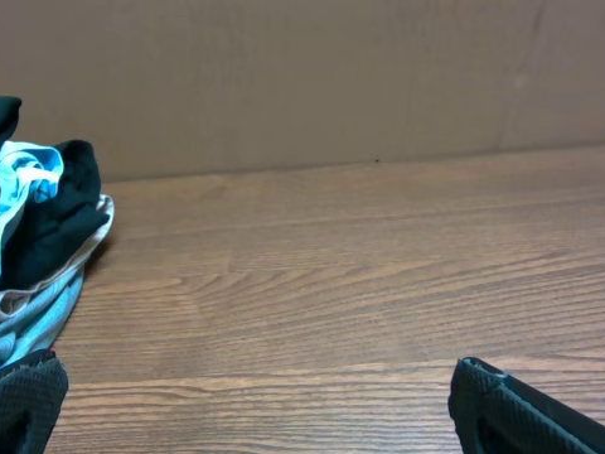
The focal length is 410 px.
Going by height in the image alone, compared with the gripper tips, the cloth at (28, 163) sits higher.
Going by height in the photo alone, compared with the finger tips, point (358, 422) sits lower.
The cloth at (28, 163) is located 341 mm from the end effector's fingertips.
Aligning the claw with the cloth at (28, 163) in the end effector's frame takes 201 mm left and 34 mm down.
